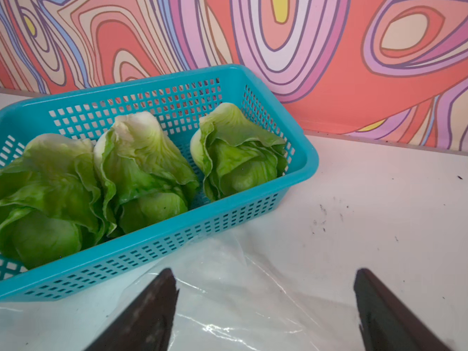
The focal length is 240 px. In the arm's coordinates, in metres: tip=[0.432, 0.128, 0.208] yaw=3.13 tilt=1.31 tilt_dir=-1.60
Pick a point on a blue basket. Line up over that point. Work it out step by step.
Blue basket: pixel (197, 87)
Going straight down, the gripper lands: below the image
Offset right in the image ≈ -0.115 m
Offset up in the image ≈ 0.335 m
Image right, in the arm's axes = (cos(yaw), sin(yaw)) = (cos(3.13), sin(3.13)) = (-1.000, 0.012)
Image up, in the arm's axes = (-sin(yaw), cos(yaw)) = (-0.012, -1.000)
Move = offset right · image right + offset up · image up = -0.115 · (-1.000, 0.012) + 0.335 · (-0.012, -1.000) = (0.111, -0.336) m
Goal = tip + move = (0.432, 0.128) + (0.111, -0.336) = (0.543, -0.208) m
Length of the move = √(0.111² + (-0.336)²) = 0.354 m
Lined up to begin with (within 0.02 m)? 0.354 ≥ 0.02, so no
